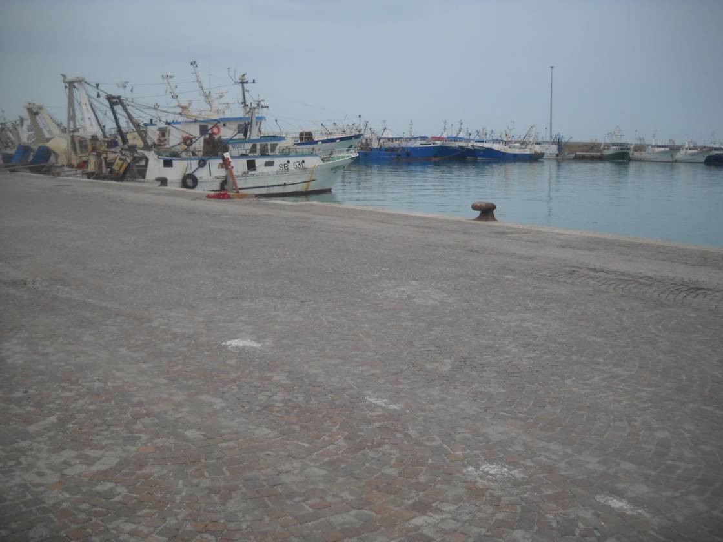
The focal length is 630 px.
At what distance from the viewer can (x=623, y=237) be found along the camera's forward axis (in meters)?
13.1

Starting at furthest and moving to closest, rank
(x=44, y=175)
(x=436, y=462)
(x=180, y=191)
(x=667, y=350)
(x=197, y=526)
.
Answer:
(x=44, y=175)
(x=180, y=191)
(x=667, y=350)
(x=436, y=462)
(x=197, y=526)

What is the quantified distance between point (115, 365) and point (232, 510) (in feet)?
7.81

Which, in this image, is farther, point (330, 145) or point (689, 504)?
point (330, 145)

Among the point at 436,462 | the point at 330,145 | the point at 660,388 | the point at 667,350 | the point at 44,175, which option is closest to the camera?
the point at 436,462

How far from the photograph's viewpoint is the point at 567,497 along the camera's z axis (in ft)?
10.9

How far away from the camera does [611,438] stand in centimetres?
398

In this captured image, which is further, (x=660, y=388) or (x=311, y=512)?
(x=660, y=388)

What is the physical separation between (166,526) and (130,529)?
165mm

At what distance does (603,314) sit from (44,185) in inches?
970

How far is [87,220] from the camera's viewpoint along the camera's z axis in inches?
558

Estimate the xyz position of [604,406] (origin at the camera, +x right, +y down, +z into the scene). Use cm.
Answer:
(171, 95, 445)

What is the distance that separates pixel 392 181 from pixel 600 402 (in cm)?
5530

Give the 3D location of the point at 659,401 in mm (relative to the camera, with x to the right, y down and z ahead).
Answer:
(2137, 938, 4535)

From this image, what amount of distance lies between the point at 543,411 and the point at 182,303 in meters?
4.22

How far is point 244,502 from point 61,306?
15.0 feet

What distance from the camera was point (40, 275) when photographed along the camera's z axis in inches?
331

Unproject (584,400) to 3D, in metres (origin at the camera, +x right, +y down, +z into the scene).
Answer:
(1.60, 0.93, 4.54)

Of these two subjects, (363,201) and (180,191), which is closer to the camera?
(180,191)

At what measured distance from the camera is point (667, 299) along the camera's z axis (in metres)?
7.57

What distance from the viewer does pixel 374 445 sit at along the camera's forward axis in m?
3.83

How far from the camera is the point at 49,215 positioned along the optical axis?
1497 centimetres

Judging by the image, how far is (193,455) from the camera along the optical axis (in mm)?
3666
